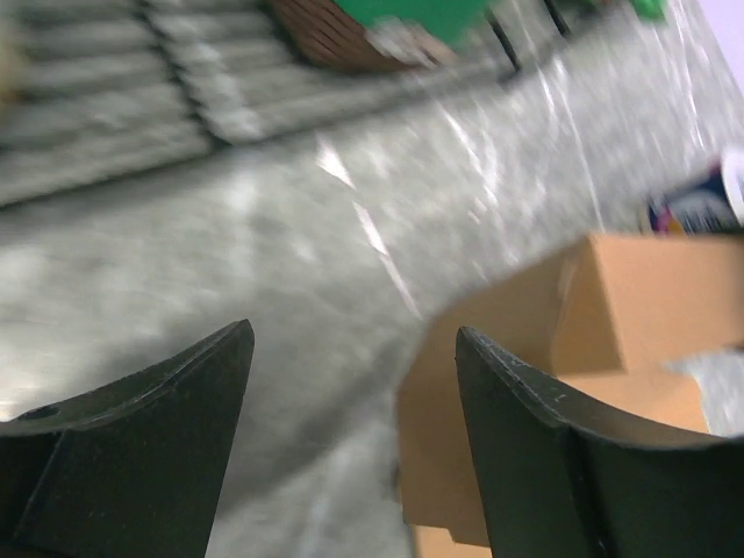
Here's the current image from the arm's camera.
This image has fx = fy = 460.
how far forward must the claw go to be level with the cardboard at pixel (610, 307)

Approximately 1.2cm.

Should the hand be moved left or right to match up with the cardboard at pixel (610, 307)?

From what I can see, right.

